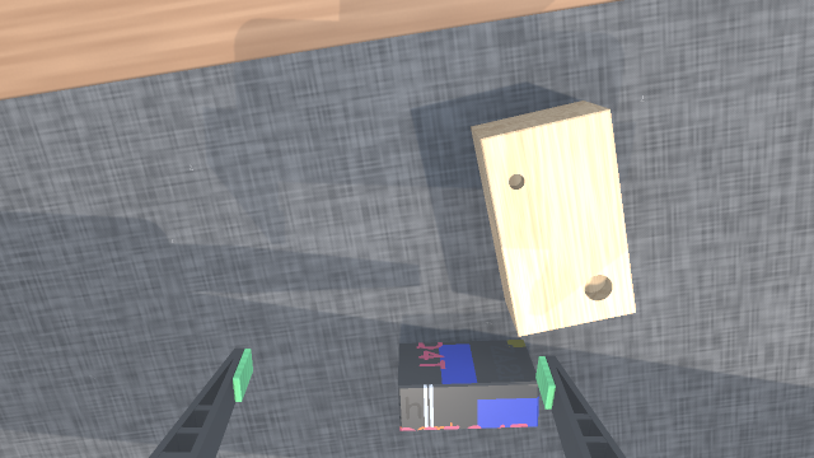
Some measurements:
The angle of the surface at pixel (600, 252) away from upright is 90°.
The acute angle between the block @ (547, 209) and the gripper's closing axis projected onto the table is 75°.
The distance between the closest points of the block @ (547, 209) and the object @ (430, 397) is 17 millimeters.
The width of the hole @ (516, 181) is 5 millimeters.
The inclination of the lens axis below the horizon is 73°.
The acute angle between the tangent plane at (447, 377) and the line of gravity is 0°.
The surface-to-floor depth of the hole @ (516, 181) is 6 millimeters.
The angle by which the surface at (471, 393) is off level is 0°.
